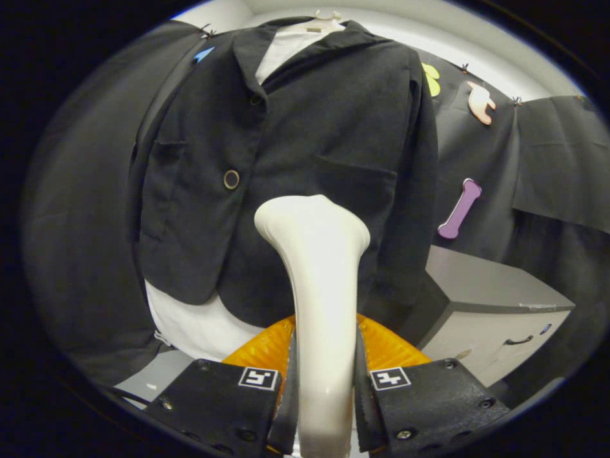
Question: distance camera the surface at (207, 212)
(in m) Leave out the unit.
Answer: 0.239

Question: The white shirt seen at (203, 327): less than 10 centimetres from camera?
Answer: No.

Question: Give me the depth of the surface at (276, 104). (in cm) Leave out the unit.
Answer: 21.2

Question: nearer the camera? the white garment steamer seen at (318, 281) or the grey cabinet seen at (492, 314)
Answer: white garment steamer

